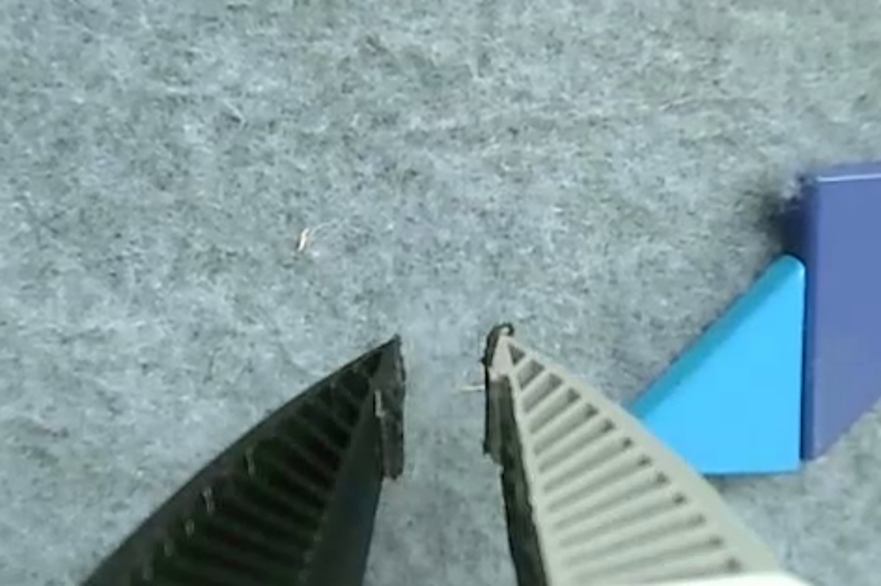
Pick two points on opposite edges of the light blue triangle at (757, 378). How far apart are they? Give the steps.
Real size ≈ 2.0 cm
Edge pixels: (708, 329), (800, 422)
Size in pixels = sqrt((800 - 708)^2 + (422 - 329)^2) = 131 px
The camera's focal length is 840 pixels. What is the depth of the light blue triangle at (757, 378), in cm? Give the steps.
Depth = focal length * real size / size in pixels = 840 * 2.0 / 131 = 12.8 cm
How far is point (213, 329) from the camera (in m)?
0.140
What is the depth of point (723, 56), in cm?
13.1
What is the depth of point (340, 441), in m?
0.112
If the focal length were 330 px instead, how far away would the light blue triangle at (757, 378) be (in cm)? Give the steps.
Depth = focal length * real size / size in pixels = 330 * 2.0 / 131 = 5.0 cm
